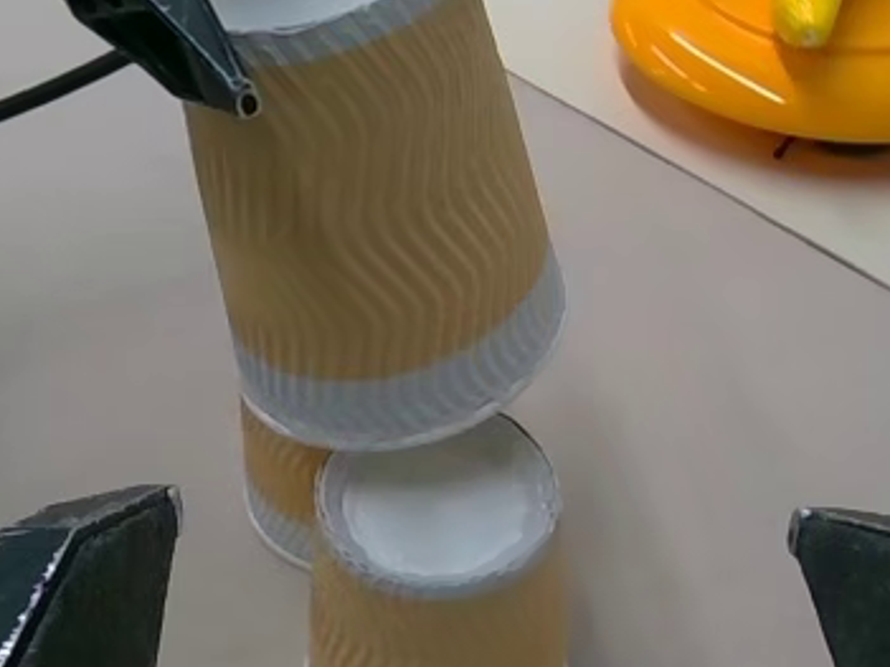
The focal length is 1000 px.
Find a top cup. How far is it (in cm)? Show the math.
Position in the image: (394, 295)
Opposite edges: (205, 199), (519, 131)
Apparent size = sqrt((519 - 205)^2 + (199 - 131)^2) = 321 px
Physical size: about 6.0 cm
Depth = focal length * physical size / apparent size = 1000 * 6.0 / 321 = 18.7 cm
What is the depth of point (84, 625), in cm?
7.3
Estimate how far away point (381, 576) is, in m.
0.202
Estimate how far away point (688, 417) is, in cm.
34.1
